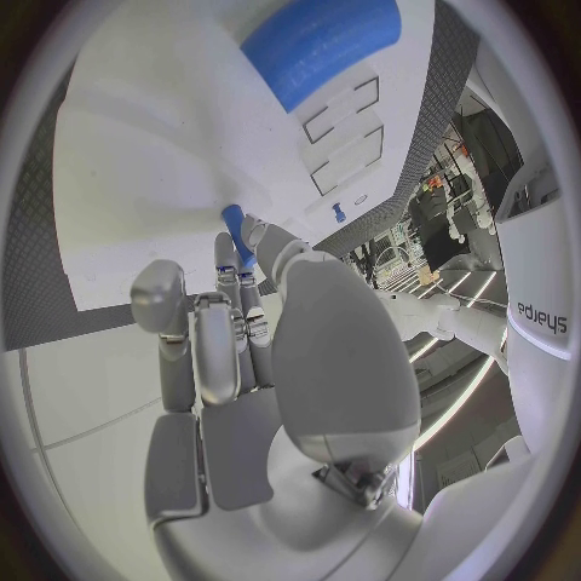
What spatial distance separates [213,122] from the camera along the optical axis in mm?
65

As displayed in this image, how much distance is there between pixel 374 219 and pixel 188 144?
0.423m

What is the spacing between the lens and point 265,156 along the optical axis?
0.335ft

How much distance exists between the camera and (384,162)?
155 millimetres

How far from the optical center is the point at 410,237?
2.228 metres

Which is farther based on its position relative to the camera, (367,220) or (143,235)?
(367,220)

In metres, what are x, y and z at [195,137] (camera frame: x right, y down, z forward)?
(-0.050, -0.067, 0.067)

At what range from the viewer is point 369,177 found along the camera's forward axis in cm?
17.4

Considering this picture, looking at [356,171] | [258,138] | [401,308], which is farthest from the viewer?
[401,308]

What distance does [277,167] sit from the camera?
11.6 centimetres

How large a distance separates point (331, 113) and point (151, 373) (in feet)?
3.936

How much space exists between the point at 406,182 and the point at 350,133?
9.31 inches

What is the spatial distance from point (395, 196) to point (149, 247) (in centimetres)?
41.6

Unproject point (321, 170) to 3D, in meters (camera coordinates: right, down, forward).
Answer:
(0.034, -0.089, 0.135)

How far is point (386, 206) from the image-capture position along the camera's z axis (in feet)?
1.033

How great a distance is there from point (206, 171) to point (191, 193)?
0.73 inches

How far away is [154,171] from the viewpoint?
0.068 metres

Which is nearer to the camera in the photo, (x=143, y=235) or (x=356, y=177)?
(x=143, y=235)

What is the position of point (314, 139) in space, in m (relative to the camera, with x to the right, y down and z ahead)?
(0.021, -0.088, 0.099)

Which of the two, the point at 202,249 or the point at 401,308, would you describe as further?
the point at 401,308

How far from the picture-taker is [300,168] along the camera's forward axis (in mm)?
126

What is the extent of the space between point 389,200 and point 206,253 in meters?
0.352

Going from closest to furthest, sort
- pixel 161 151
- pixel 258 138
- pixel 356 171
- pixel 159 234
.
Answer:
pixel 161 151 → pixel 258 138 → pixel 159 234 → pixel 356 171
